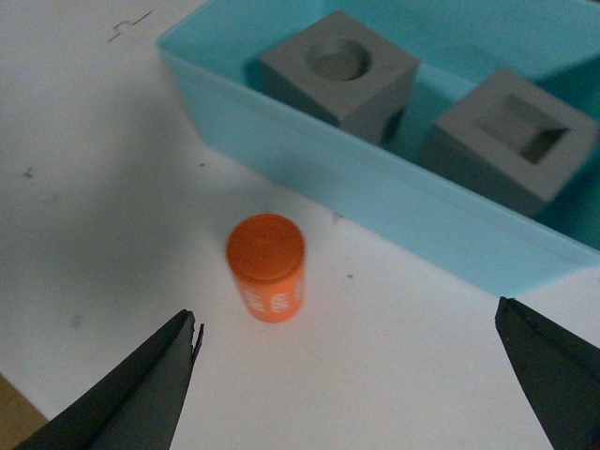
With the camera looking straight north, which compass direction, east or west, leads from the rectangular-recess cube @ (511, 142) toward the orange cylinder @ (265, 246)? -> west
Which side edge of the image is the rectangular-recess cube @ (511, 142) not nearer to than the orange cylinder @ (265, 246), right or left? -> left
